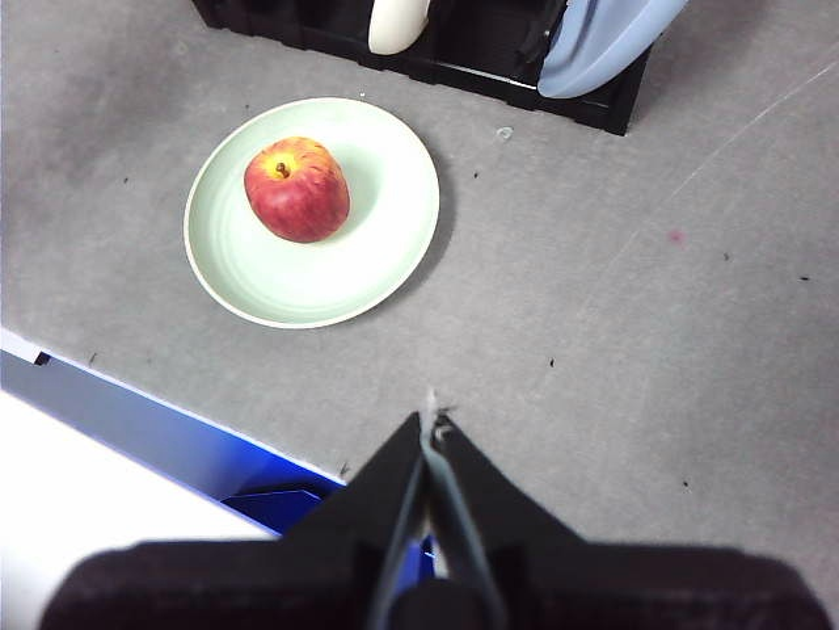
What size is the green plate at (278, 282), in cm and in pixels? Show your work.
Real size ≈ 19.9 cm
Edges: (194, 272), (428, 155)
Apparent size = √((428 - 194)² + (272 - 155)²) = 262 px
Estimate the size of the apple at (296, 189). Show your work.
Real size ≈ 7.4 cm
Edges: (268, 147), (327, 235)
Apparent size = √((327 - 268)² + (235 - 147)²) = 106 px
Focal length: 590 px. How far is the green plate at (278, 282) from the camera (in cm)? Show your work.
Depth = focal length · real size / apparent size = 590 · 19.9 / 262 = 44.8 cm
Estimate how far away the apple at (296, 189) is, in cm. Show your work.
Depth = focal length · real size / apparent size = 590 · 7.4 / 106 = 41.2 cm
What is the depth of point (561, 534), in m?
0.081
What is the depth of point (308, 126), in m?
0.495
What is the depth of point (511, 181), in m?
0.473
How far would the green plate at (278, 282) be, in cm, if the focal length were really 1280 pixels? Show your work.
Depth = focal length · real size / apparent size = 1280 · 19.9 / 262 = 97.2 cm
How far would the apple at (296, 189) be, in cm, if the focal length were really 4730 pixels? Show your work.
Depth = focal length · real size / apparent size = 4730 · 7.4 / 106 = 330.2 cm
